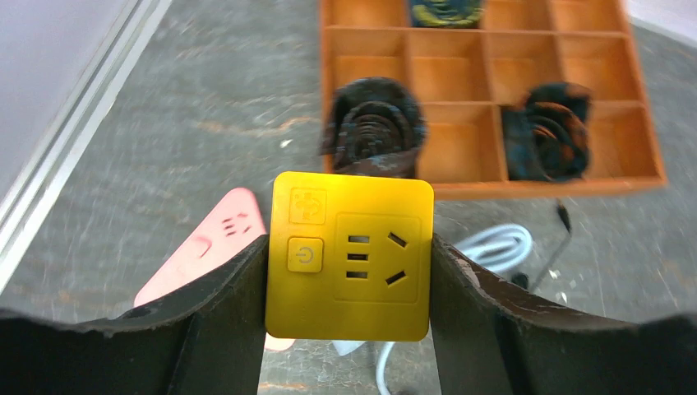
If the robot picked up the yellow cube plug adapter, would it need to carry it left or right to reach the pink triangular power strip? left
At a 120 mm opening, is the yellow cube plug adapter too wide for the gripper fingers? no
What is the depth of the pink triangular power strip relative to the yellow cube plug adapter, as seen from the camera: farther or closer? farther
